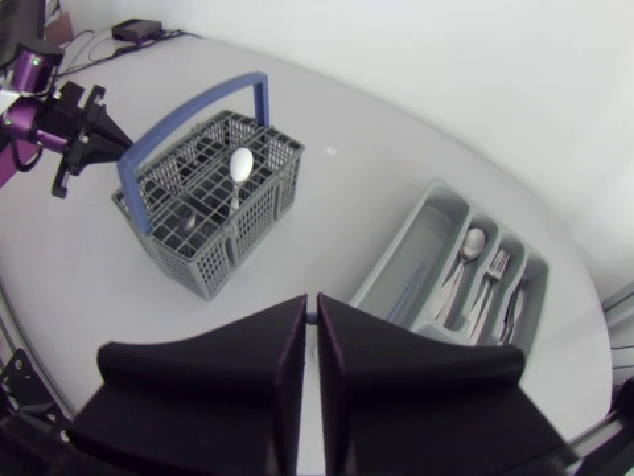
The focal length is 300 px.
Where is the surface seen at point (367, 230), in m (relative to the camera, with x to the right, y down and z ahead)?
(0.081, -0.011, 0.476)

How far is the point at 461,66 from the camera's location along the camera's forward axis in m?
0.537

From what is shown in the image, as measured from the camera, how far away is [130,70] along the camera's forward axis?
2.201ft

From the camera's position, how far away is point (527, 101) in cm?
49.8

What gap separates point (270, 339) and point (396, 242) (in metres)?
0.366

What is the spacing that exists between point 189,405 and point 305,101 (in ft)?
2.306

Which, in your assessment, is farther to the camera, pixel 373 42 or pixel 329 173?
pixel 373 42

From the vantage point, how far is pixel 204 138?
372mm

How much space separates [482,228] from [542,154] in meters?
0.324

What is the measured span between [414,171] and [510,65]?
1.109ft

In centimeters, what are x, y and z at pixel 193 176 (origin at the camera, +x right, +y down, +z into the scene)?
(-14.9, -7.3, 33.5)

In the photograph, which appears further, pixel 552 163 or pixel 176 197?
pixel 552 163

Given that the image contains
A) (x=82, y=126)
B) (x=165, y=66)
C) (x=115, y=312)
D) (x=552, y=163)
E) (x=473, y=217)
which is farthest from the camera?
(x=165, y=66)

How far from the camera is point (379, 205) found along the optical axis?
50.8 cm

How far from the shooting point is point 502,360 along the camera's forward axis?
0.127 ft

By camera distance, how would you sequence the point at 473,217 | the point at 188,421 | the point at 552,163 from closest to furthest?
the point at 188,421 → the point at 473,217 → the point at 552,163

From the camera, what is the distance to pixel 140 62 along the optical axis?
0.702 meters

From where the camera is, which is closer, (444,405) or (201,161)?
(444,405)

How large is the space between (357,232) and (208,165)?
0.812 ft

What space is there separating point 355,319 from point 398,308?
0.354 m

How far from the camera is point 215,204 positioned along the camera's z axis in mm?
323

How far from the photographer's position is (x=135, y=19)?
0.823 m

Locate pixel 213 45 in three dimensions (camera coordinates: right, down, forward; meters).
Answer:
(-0.339, -0.621, 0.790)
